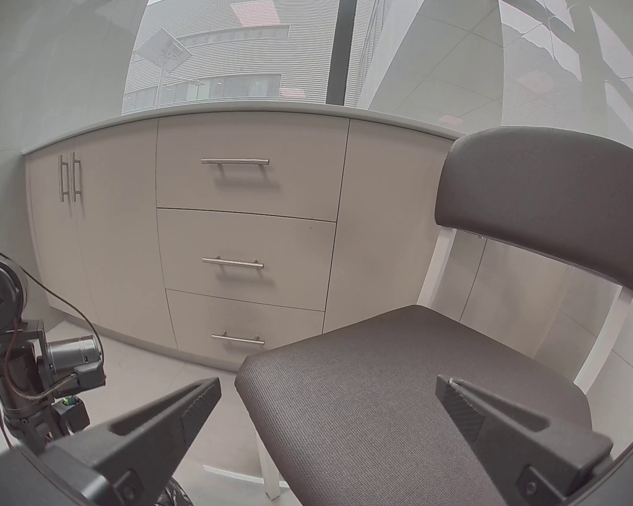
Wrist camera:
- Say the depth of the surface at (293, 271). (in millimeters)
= 526
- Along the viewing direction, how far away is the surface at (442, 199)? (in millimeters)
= 379
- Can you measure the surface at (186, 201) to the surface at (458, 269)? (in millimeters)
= 677
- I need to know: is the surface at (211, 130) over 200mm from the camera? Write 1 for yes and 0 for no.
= 1
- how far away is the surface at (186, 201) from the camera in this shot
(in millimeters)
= 489
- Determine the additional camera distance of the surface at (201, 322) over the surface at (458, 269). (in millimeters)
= 86
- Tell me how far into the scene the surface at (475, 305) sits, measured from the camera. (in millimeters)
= 525
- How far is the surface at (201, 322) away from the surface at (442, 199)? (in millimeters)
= 666
